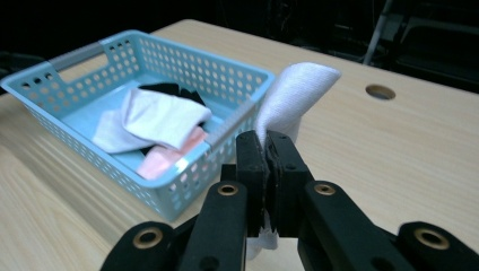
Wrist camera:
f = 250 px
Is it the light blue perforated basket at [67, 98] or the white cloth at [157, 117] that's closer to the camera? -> Going with the white cloth.
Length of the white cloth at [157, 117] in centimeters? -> Somewhere around 15.6 cm.
